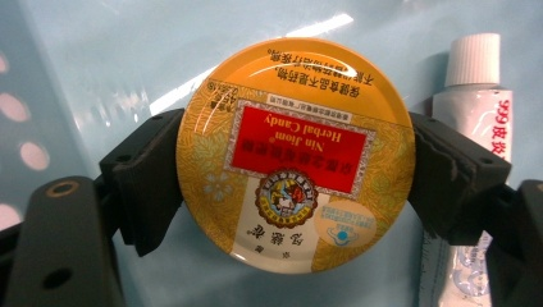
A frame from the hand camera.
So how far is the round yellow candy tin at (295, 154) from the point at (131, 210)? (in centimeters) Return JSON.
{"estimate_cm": 4.3}
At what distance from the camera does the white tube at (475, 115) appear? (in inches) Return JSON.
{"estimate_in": 3.4}
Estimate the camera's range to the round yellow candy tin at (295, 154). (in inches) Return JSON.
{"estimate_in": 3.0}
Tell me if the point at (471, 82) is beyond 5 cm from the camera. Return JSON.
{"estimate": true}
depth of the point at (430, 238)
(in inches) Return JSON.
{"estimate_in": 4.1}
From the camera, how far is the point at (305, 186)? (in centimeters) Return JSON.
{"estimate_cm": 7.6}
